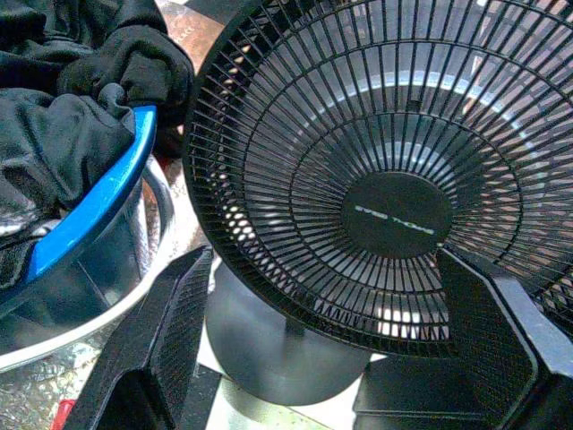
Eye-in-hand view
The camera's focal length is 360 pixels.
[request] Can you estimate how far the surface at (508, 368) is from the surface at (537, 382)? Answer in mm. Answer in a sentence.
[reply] The direct distance between the surface at (537, 382) and the surface at (508, 368) works out to 8 mm.
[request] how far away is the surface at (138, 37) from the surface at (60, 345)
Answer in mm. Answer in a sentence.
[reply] The distance from the surface at (60, 345) to the surface at (138, 37) is 173 mm.
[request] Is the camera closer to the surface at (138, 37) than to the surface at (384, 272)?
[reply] yes
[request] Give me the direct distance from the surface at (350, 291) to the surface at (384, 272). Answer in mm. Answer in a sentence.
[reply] The actual distance between the surface at (350, 291) and the surface at (384, 272) is close to 38 mm.
